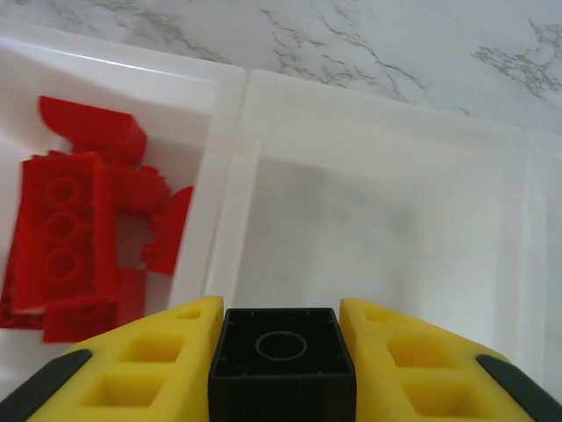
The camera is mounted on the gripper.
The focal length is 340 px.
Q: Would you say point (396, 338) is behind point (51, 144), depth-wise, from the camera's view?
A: no
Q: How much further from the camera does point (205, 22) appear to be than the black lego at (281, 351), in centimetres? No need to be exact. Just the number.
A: 15
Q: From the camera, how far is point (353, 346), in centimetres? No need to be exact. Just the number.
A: 8
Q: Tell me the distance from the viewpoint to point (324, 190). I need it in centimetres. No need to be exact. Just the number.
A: 21
